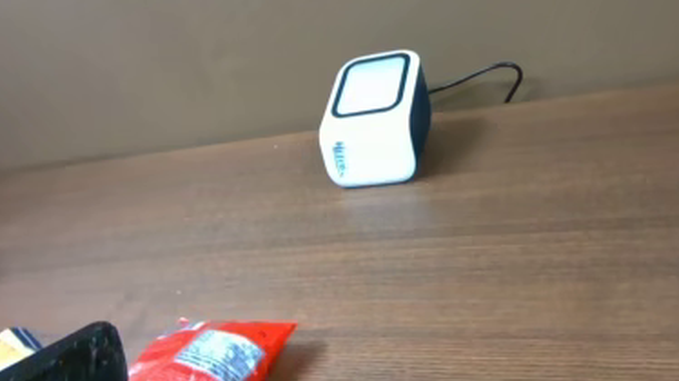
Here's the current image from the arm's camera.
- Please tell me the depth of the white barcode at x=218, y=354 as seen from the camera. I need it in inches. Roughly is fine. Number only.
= 13
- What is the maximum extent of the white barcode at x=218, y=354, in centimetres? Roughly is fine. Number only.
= 4
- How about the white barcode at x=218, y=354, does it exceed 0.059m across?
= no
